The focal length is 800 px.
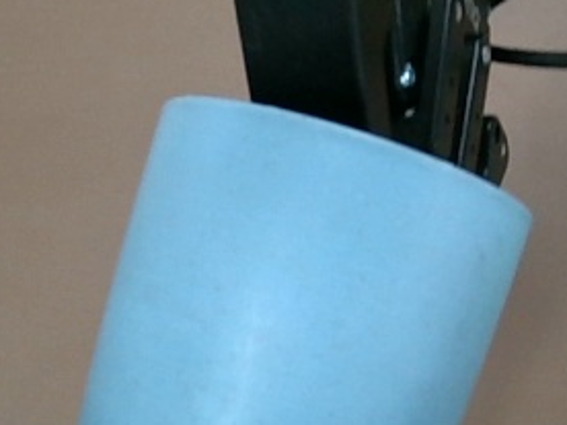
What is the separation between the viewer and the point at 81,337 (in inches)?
21.37

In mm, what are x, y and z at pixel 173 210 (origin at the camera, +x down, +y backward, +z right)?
(0, -136, -18)

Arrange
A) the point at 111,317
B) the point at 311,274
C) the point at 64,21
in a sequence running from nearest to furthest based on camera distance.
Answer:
1. the point at 311,274
2. the point at 111,317
3. the point at 64,21

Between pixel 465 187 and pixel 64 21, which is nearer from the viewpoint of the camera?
pixel 465 187

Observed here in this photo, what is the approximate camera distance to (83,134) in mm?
591

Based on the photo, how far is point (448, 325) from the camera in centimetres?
13.1

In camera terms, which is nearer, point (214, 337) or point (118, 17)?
point (214, 337)

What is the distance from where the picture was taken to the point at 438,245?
12.7 cm

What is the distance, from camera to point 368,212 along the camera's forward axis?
0.12 meters

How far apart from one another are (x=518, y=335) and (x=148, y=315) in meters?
0.45

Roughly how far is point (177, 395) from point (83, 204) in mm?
461

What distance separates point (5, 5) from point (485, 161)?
1.727 feet

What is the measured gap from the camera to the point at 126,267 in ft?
0.48

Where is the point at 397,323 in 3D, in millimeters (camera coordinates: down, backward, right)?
(18, -127, 18)

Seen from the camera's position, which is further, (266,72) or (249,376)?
(266,72)

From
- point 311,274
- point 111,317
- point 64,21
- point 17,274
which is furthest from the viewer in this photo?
point 64,21

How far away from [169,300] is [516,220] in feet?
0.20

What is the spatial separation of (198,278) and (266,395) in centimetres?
2.2

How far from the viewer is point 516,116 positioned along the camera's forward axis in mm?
582

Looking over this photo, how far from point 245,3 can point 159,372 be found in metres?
0.07

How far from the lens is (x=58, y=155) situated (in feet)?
1.92

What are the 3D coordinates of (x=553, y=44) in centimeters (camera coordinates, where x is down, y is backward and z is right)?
(-12.8, -59.1, 20.6)

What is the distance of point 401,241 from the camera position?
4.92 inches
